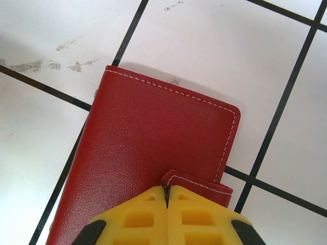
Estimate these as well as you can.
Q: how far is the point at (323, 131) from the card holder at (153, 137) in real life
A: 9.8 centimeters
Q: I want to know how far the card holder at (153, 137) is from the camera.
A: 10.2 centimeters
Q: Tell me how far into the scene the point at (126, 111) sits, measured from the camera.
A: 10.4 centimeters
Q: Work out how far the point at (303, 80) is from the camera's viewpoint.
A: 11.7 centimeters
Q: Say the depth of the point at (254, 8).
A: 12.0 centimeters
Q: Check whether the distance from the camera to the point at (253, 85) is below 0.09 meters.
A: no
